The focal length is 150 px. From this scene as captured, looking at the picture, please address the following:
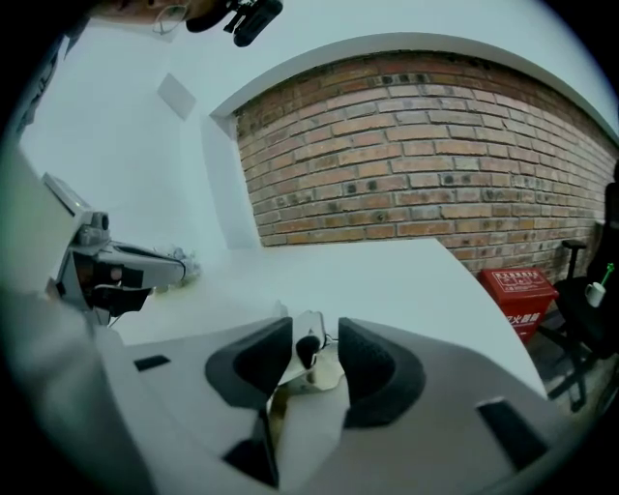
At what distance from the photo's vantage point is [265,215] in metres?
0.708

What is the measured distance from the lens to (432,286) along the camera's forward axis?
16.3 centimetres

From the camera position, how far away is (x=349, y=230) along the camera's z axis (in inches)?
23.08

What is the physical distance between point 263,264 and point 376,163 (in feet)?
1.672

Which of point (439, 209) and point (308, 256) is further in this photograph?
point (439, 209)

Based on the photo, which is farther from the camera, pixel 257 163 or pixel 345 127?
pixel 257 163

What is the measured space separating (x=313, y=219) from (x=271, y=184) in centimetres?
26.5

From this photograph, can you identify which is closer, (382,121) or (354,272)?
(354,272)

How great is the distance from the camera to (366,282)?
212 mm

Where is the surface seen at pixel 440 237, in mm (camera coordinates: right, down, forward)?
(497, -31, 462)

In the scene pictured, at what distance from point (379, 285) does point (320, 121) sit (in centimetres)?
61.8

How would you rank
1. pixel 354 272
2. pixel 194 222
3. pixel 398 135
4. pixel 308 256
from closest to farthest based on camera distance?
pixel 354 272 < pixel 308 256 < pixel 398 135 < pixel 194 222

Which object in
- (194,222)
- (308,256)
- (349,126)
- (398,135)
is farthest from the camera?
(194,222)

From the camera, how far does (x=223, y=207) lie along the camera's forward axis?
59.0 cm

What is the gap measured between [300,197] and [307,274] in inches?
16.82

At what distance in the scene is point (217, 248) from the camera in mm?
623

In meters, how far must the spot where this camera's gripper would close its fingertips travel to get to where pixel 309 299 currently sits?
0.100

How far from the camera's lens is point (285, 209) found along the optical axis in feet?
2.157

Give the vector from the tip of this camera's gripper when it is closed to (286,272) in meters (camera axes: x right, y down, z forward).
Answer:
(-0.048, 0.004, 0.197)

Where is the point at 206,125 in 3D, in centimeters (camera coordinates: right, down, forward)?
(-48.7, -55.2, 46.8)

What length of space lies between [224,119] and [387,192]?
2.809 ft

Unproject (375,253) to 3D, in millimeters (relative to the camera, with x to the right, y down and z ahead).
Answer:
(135, 18, 299)

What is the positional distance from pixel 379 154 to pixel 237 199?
65.3cm

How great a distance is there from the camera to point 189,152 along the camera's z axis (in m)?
0.500

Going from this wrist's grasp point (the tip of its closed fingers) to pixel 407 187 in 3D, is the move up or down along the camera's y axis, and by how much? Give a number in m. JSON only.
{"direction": "up", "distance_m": 0.264}

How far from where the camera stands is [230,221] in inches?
24.52

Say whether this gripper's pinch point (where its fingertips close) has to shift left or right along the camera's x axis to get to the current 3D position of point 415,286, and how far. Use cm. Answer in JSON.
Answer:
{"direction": "right", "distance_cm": 14.9}
